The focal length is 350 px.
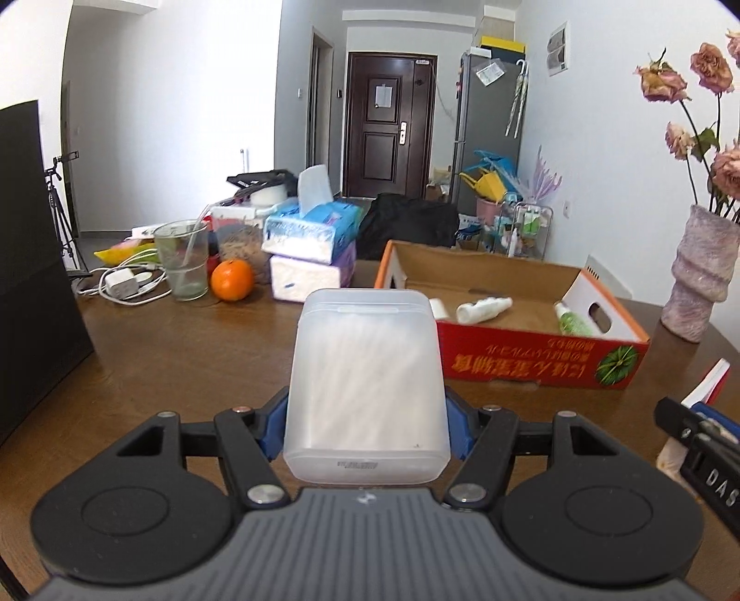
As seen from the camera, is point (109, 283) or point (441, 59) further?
point (441, 59)

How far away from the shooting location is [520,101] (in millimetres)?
2352

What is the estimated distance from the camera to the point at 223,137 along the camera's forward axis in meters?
2.442

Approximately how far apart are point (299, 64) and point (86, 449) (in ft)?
10.890

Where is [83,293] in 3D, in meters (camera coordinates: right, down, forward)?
(-0.512, -0.027, 0.465)

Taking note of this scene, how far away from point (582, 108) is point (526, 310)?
5.356ft

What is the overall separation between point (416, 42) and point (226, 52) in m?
2.676

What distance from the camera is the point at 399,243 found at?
0.525 meters

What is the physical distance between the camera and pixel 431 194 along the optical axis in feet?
13.776

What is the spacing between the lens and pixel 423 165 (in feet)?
14.316

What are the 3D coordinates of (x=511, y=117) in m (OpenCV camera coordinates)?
(1.223, -1.635, 2.452)

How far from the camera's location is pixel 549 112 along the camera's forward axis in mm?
1839

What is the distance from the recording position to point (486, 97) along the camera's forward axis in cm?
241.2

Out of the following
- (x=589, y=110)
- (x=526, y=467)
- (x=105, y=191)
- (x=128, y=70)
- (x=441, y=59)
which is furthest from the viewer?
(x=441, y=59)

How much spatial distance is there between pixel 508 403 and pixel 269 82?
278.8 centimetres

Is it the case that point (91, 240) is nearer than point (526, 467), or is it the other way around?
point (526, 467)

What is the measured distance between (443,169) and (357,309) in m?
4.641

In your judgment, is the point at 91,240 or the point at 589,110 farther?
the point at 91,240

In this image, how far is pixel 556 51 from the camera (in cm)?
150.1

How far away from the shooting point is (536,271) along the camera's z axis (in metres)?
0.511

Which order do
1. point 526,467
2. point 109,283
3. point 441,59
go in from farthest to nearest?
point 441,59, point 109,283, point 526,467

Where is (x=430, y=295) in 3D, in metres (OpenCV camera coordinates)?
(0.095, -0.021, 0.525)

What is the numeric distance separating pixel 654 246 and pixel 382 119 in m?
4.109
